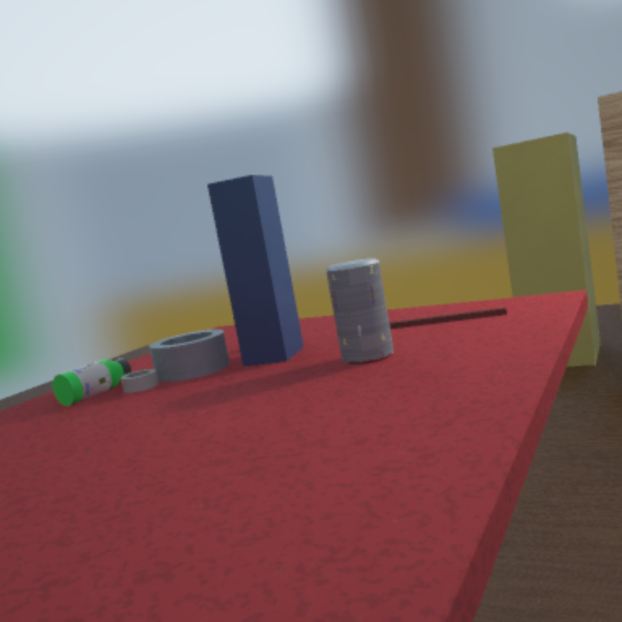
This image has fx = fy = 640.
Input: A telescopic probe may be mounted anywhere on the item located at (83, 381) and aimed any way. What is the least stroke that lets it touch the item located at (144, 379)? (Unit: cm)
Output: 1.1
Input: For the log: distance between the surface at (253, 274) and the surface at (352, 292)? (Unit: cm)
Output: 16.3
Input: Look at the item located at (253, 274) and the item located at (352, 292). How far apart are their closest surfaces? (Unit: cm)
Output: 9.0
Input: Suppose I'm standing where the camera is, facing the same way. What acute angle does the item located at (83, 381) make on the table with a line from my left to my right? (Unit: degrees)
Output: 56
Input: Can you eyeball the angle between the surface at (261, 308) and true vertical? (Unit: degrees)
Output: 0
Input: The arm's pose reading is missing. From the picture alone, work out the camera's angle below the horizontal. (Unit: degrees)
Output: 8
